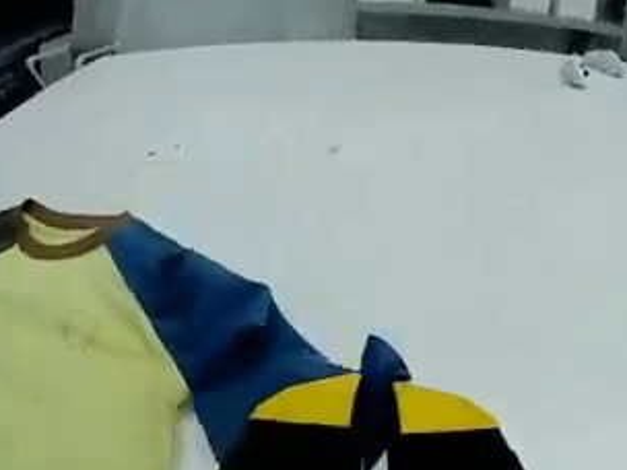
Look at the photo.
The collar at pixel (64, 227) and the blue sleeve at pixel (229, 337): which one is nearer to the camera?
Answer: blue sleeve
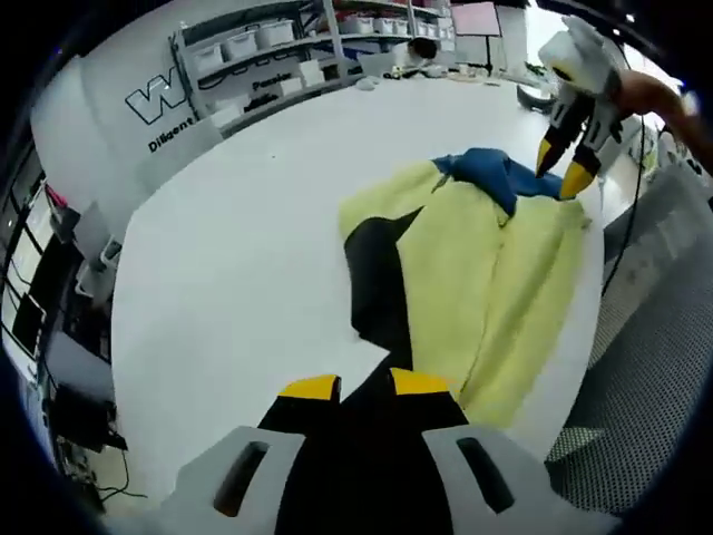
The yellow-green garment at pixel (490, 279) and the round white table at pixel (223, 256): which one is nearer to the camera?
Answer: yellow-green garment
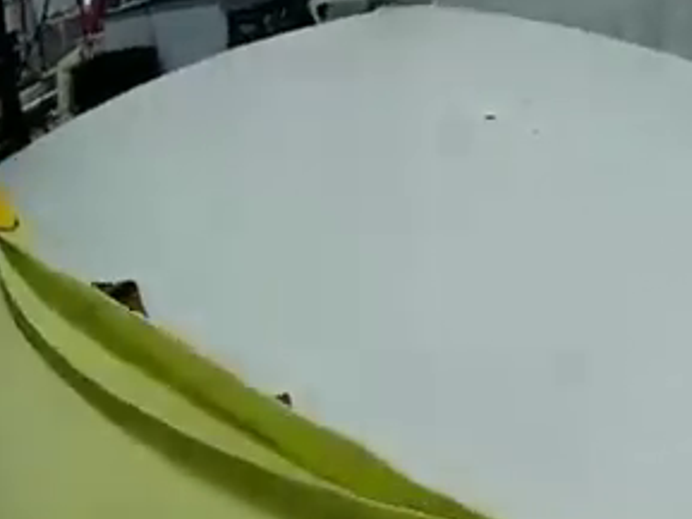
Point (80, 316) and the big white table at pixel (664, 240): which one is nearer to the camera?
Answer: point (80, 316)
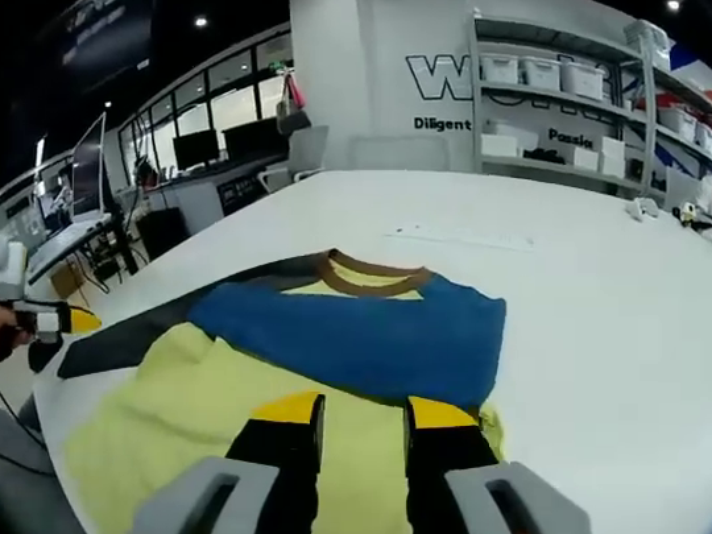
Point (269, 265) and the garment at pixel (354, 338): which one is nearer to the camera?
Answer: garment at pixel (354, 338)
